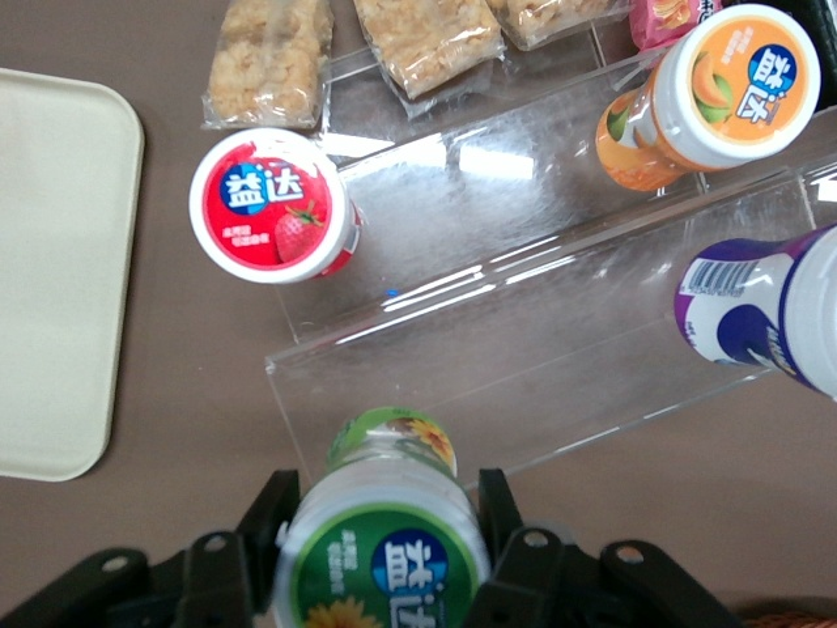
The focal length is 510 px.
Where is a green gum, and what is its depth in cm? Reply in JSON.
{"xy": [386, 550], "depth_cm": 11.5}
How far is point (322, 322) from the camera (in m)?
0.348
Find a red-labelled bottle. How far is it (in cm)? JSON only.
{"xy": [267, 207], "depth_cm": 17.7}
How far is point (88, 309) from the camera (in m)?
0.343
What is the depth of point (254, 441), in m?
0.352
